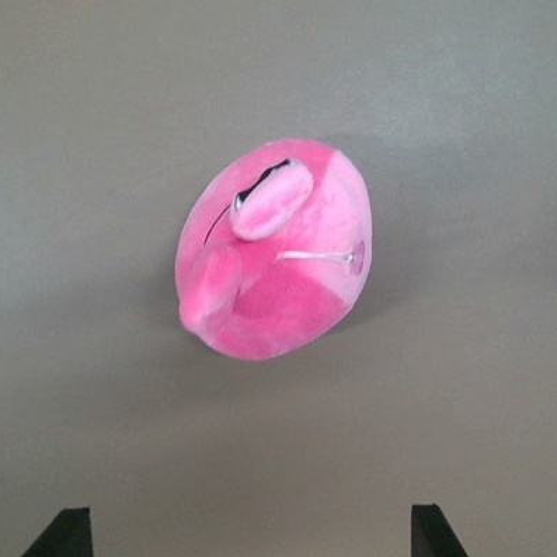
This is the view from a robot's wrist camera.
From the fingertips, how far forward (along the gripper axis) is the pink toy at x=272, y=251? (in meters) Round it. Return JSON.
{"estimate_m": 0.22}
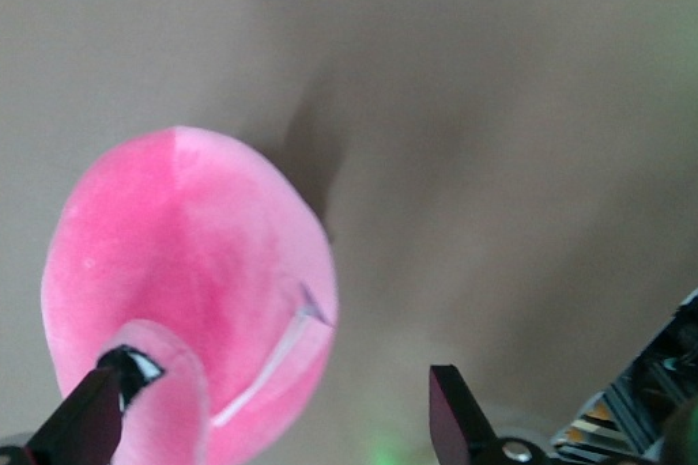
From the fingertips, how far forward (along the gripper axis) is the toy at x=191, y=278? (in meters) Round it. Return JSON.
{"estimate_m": 0.03}
